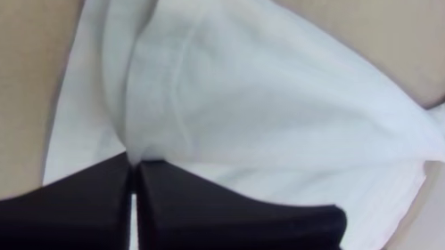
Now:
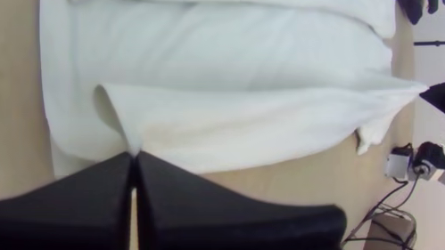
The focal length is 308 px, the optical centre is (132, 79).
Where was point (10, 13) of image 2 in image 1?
[8, 154]
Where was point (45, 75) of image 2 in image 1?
hidden
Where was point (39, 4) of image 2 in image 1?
[52, 150]
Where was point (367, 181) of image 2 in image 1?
out of view
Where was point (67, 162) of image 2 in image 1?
out of view
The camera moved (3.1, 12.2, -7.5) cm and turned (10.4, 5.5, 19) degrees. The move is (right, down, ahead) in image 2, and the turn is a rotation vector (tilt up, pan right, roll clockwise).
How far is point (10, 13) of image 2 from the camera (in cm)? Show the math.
In image 1: (8, 154)
Lens distortion: too large to triangulate
Depth ≈ 19.3 cm
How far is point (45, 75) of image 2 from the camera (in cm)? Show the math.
In image 1: hidden, so can't triangulate
Depth ≈ 20.4 cm
